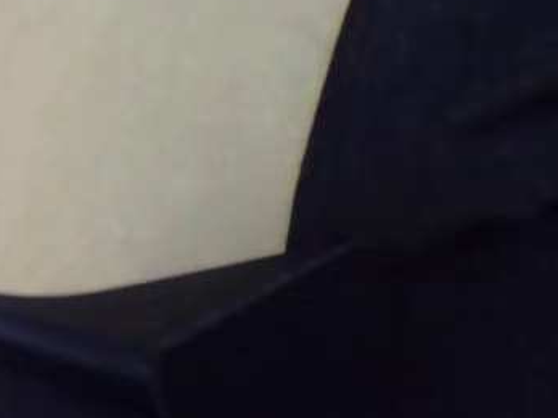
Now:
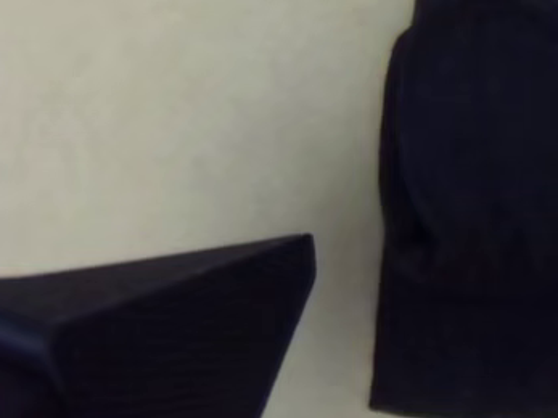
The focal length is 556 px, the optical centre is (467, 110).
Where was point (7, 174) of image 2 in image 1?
out of view
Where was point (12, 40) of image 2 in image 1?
out of view
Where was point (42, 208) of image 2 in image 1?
out of view
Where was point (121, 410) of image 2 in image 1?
on the gripper
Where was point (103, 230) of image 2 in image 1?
out of view
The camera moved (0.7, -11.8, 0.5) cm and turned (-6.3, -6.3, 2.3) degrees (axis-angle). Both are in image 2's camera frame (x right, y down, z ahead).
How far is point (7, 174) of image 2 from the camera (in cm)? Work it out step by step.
In image 1: out of view, so can't triangulate
Depth ≈ 14.3 cm
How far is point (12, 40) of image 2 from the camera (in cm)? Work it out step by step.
In image 1: out of view, so can't triangulate
Depth ≈ 14.9 cm
